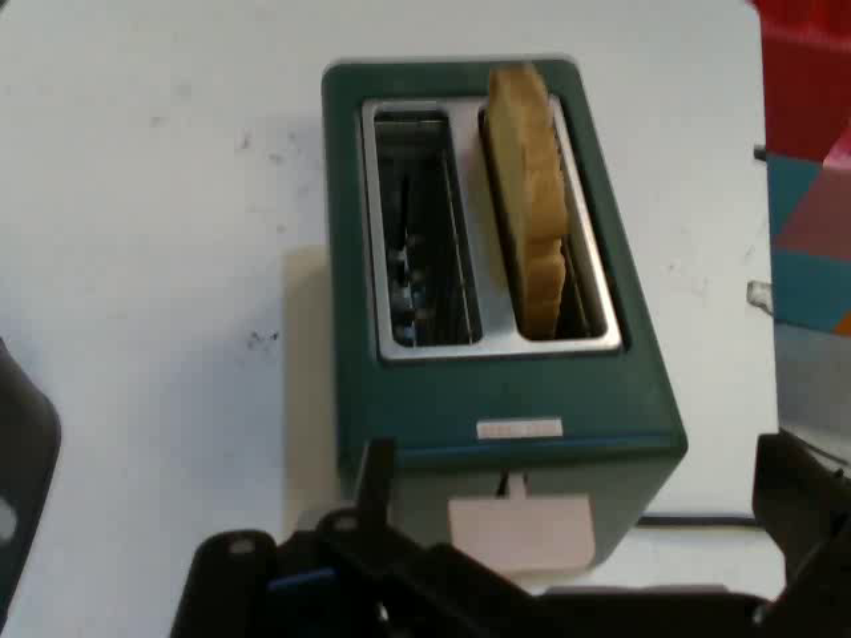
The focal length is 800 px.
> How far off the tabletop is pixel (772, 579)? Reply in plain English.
Pixel (772, 579) is 0.0 centimeters above the tabletop.
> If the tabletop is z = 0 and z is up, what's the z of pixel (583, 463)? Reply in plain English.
Measured up from the tabletop, pixel (583, 463) is at 15.4 centimeters.
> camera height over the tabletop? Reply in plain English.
The camera is 41.9 centimeters above the tabletop.
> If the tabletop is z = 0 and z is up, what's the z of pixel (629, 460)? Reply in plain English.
Measured up from the tabletop, pixel (629, 460) is at 15.4 centimeters.
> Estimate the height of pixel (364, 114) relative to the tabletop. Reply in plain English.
Pixel (364, 114) is 15.9 centimeters above the tabletop.
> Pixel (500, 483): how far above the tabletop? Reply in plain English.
Pixel (500, 483) is 14.3 centimeters above the tabletop.
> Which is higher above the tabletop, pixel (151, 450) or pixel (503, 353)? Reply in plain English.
Of pixel (151, 450) and pixel (503, 353), pixel (503, 353) is higher.
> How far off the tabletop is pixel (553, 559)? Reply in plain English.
Relative to the tabletop, the height of pixel (553, 559) is 14.1 centimeters.
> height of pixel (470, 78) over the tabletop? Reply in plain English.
Pixel (470, 78) is 16.4 centimeters above the tabletop.
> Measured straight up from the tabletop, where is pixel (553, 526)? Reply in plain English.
Pixel (553, 526) is 14.3 centimeters above the tabletop.
